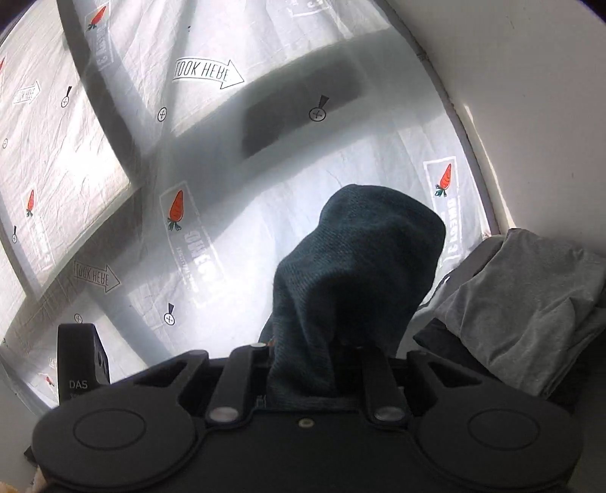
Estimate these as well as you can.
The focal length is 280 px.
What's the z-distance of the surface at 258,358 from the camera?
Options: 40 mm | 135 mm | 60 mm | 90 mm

90 mm

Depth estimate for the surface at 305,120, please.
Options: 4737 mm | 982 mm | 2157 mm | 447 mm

447 mm

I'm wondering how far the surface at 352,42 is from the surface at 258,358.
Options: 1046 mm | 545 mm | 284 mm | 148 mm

545 mm

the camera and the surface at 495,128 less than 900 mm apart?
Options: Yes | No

Yes

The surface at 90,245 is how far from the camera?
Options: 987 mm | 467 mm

467 mm

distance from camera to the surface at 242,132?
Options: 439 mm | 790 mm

439 mm

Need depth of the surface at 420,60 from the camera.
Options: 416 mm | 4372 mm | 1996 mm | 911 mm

416 mm

